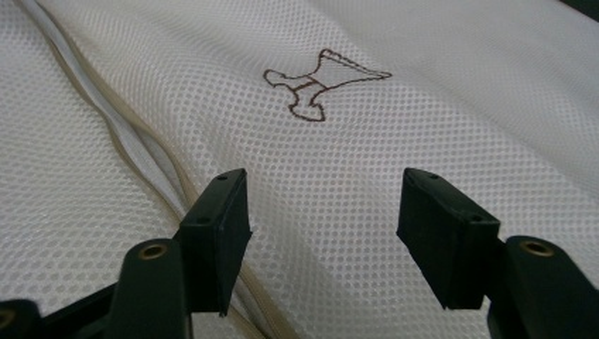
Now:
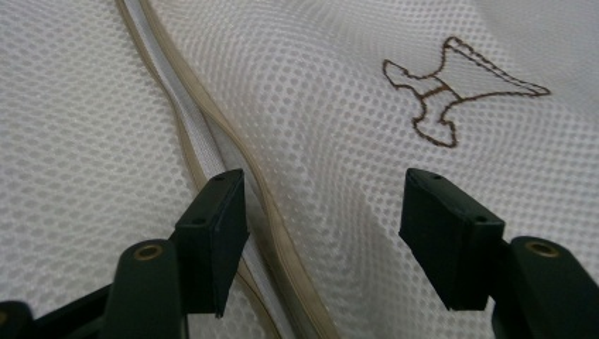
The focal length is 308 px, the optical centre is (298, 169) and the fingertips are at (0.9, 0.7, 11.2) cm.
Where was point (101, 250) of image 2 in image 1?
[79, 251]
